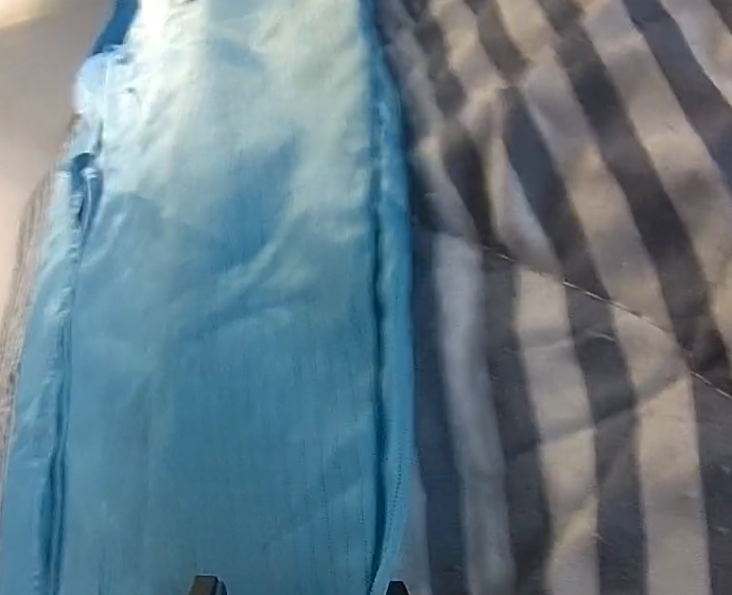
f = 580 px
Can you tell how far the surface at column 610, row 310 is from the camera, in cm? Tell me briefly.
Maybe 13.7 cm.
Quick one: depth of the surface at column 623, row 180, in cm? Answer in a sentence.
I'd say 13.9 cm.
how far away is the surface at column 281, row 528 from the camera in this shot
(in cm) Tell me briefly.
15.7 cm, roughly.
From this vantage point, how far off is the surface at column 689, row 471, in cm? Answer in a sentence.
The depth is 10.8 cm.
